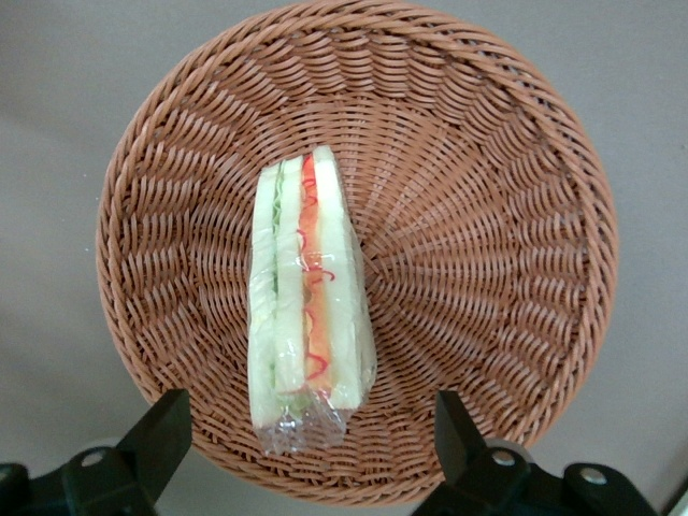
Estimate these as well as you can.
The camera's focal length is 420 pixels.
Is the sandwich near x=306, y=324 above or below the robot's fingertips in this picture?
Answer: above
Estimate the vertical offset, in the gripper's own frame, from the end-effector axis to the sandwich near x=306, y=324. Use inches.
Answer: up: 0.9 in
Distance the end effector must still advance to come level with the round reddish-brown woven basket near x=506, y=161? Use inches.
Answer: approx. 3.9 in
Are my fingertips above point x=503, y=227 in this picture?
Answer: no
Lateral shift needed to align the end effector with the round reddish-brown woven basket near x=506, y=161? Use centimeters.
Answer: right: 10.8 cm
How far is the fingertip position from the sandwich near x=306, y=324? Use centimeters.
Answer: approx. 3.3 cm
